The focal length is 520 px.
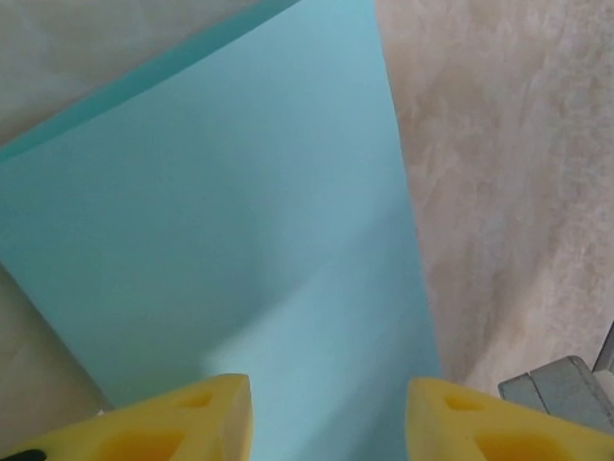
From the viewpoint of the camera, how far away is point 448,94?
186mm

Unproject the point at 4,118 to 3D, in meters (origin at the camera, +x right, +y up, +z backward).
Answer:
(-0.045, 0.017, -0.078)

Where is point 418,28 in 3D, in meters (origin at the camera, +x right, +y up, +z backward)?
(0.036, 0.066, -0.165)

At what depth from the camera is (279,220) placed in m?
0.124

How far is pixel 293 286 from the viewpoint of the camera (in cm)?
13.1

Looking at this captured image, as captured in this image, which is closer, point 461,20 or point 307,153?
point 307,153

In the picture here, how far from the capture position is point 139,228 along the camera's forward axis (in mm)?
95

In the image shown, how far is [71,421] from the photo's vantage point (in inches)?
3.60

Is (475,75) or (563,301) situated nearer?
(475,75)

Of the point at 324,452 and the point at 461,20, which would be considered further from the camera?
the point at 461,20

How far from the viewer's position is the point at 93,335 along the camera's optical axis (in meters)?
0.092

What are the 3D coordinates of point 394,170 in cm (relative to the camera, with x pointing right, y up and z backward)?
(2.7, 1.9, -15.9)

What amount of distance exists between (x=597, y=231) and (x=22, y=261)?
17.33 inches

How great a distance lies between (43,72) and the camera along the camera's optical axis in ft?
0.265

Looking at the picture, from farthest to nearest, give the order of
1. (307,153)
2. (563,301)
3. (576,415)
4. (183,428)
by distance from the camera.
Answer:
(563,301)
(307,153)
(576,415)
(183,428)

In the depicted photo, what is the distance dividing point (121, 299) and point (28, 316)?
0.051 feet

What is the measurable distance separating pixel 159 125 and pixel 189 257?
2.7cm

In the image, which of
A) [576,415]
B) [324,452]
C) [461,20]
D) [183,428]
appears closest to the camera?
[183,428]

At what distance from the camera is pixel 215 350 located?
0.374 ft

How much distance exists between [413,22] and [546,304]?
0.224 m

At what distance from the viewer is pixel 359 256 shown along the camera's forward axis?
15.2cm

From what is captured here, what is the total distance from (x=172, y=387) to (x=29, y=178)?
5.0 centimetres

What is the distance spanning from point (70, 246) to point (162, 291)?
0.021 m
